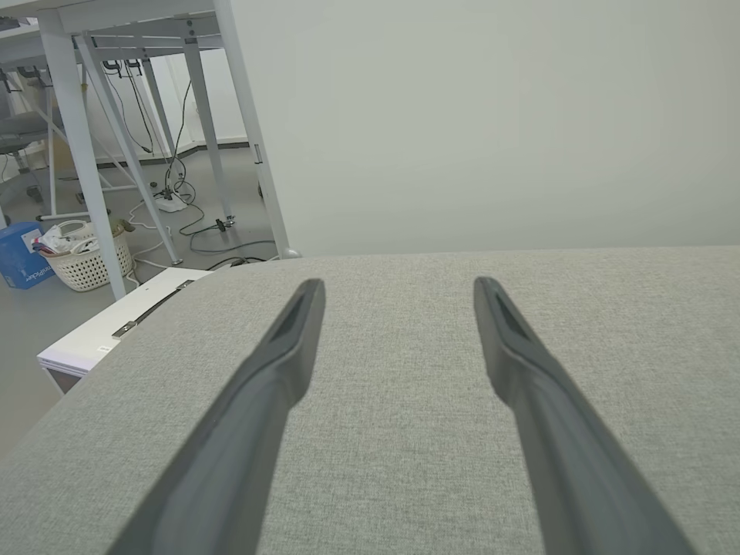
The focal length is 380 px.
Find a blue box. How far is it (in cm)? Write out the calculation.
Location: (22, 264)
Opposite edges: (7, 226), (36, 284)
Size in pixels = √((36 − 7)² + (284 − 226)²) = 65 px
True size ≈ 21.7 cm
Distance from the camera = focal length × true size ÷ size in pixels = 380 × 21.7 ÷ 65 = 126.9 cm
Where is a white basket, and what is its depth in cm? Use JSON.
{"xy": [80, 268], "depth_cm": 119.0}
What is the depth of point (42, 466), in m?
0.253
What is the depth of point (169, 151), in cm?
253.2
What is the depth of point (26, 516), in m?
0.220
